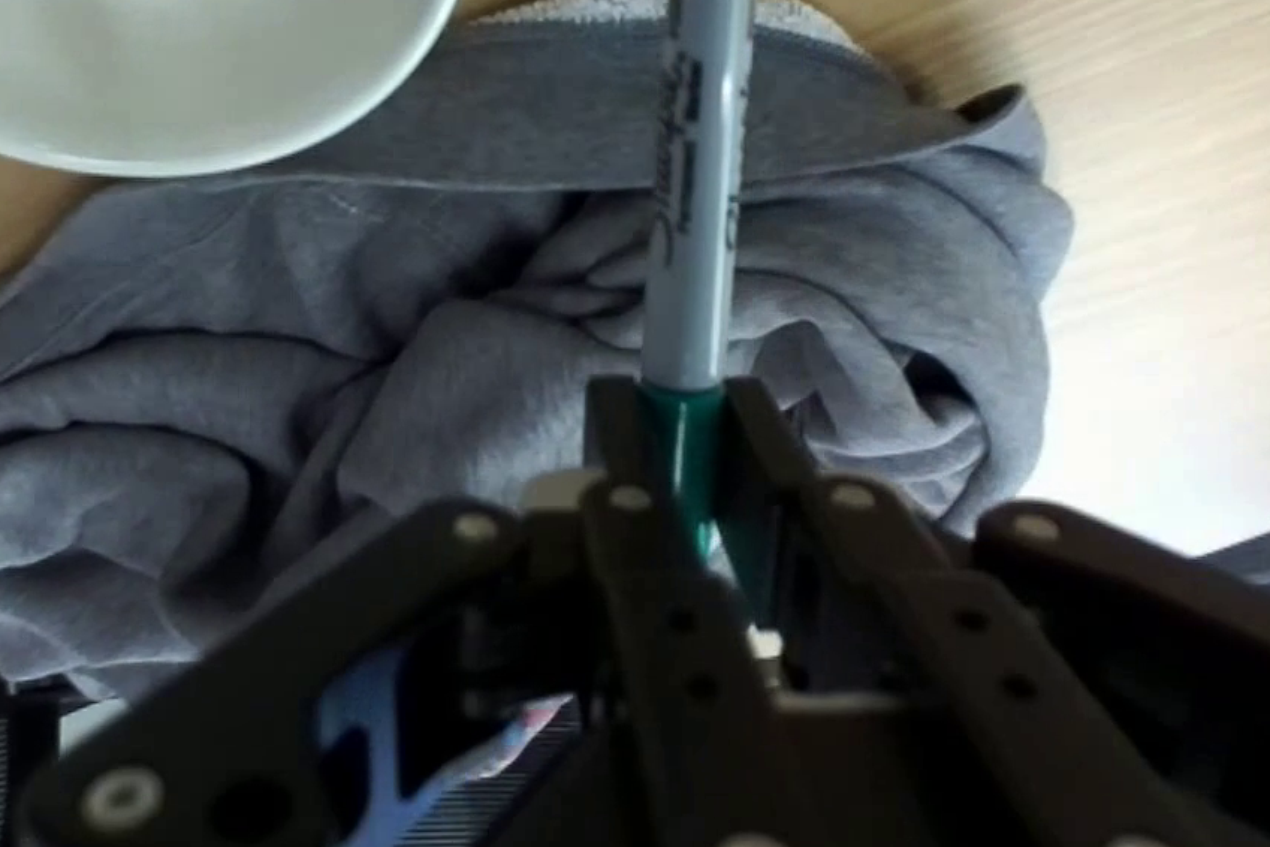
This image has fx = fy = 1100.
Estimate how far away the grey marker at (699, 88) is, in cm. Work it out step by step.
Physical size ≈ 1.0 cm
Endpoints: (666, 86), (745, 92)
Size in pixels = √((745 − 666)² + (92 − 86)²) = 79 px
Depth = focal length × physical size / size in pixels = 1100 × 1.0 / 79 = 13.9 cm
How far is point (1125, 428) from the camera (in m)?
0.480
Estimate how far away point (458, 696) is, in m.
0.121
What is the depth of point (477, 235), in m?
0.341
